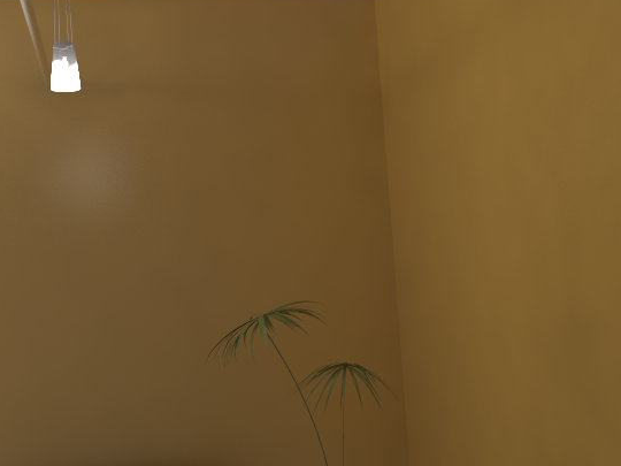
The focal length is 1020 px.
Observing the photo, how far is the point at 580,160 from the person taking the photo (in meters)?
5.02

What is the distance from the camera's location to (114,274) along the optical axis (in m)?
7.89

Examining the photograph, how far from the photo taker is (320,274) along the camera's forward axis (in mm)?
8196

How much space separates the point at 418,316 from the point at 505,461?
1756 mm

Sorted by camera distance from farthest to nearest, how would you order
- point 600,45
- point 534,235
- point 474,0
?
1. point 474,0
2. point 534,235
3. point 600,45

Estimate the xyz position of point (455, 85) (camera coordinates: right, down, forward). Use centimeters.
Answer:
(94, -96, 666)

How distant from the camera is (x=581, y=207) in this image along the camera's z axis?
5036 millimetres

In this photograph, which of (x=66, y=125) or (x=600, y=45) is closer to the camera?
(x=600, y=45)

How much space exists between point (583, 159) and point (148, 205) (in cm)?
396

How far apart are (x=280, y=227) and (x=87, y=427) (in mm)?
2152

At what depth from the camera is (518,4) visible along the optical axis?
18.4ft

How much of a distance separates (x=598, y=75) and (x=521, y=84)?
88 centimetres

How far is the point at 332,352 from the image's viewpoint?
8.17 meters

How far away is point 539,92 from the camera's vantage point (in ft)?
17.8

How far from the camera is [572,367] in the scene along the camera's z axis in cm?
525

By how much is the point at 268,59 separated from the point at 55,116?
69.9 inches

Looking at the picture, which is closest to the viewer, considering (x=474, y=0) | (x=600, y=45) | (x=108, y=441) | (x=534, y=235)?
(x=600, y=45)

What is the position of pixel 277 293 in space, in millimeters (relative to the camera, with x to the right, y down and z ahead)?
(-263, 482, 8122)

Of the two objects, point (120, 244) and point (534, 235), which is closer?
point (534, 235)

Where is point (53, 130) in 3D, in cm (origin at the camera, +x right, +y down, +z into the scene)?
(-202, -80, 789)

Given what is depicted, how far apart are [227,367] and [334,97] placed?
2346mm

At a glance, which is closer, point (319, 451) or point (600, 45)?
point (600, 45)

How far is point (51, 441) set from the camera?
7.70 metres
